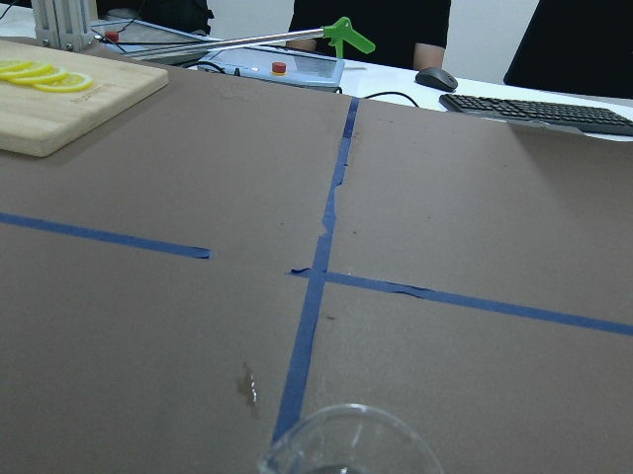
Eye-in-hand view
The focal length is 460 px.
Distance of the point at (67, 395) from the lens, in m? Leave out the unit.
0.202
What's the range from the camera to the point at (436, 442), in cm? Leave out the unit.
20.7
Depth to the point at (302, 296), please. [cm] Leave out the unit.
27.7
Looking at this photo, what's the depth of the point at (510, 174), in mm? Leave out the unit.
478
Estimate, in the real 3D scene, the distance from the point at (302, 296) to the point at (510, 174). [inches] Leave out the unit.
12.2
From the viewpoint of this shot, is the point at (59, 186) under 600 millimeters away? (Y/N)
Y
